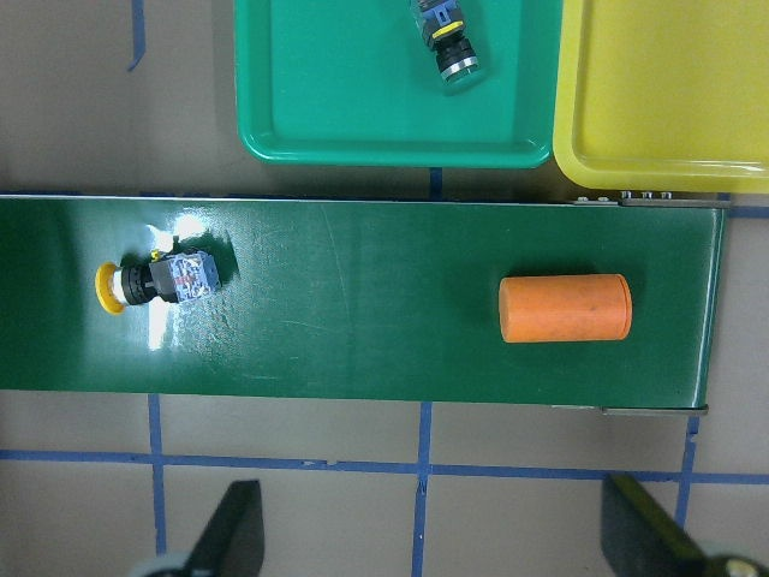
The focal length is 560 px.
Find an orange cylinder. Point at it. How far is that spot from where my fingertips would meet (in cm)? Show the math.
Where the fingertips would meet: at (428, 489), depth ≈ 16.0 cm
Orange cylinder: at (580, 307), depth ≈ 38.2 cm
Ahead = object depth − fingertip depth = 38.2 − 16.0 = 22.2 cm
Right of the fingertips ≈ 12.1 cm
Down from the fingertips ≈ -4.5 cm
Total distance = √(ahead² + right² + down²) = √(22.2² + 12.1² + (-4.5)²) = 25.7 cm
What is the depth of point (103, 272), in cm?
39.8
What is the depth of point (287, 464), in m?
0.513
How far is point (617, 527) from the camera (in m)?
0.135
